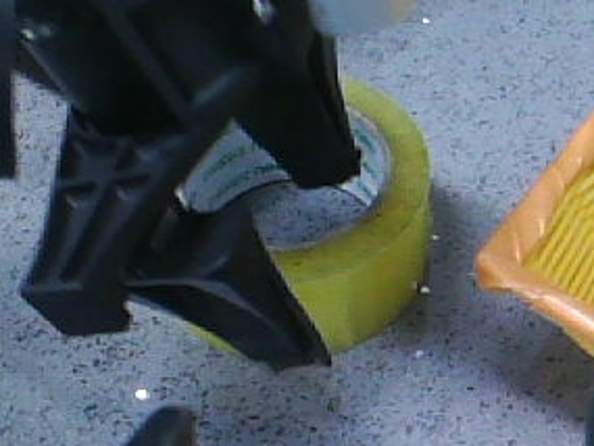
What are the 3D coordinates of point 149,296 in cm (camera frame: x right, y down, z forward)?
(-3.8, 1.9, 27.3)

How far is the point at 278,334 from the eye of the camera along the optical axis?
277 mm

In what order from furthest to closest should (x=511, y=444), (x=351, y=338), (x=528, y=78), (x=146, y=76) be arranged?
(x=528, y=78)
(x=351, y=338)
(x=511, y=444)
(x=146, y=76)

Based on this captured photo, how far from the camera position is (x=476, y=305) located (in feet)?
1.29

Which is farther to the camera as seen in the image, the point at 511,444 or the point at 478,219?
the point at 478,219

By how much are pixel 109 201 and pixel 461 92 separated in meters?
0.25

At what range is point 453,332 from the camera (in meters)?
0.39

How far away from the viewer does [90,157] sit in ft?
0.90

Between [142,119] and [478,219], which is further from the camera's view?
[478,219]

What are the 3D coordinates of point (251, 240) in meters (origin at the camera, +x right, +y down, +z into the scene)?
(-0.012, 0.005, 0.271)

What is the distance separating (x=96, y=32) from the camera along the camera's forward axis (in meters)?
0.25

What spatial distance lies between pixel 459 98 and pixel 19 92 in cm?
20.6

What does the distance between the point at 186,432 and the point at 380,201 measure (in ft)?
0.88

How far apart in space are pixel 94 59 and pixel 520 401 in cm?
19.7

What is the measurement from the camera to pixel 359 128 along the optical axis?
0.40m

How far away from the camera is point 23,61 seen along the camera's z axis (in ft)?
1.02

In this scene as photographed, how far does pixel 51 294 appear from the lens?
25.3 centimetres

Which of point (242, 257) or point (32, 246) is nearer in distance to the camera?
point (242, 257)

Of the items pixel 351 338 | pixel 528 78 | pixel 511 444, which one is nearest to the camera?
pixel 511 444

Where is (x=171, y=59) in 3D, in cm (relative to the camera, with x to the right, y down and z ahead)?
(-3.1, -4.0, 25.5)

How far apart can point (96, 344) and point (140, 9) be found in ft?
0.60

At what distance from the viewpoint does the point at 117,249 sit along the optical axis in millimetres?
257

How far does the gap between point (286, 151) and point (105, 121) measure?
2.82 inches
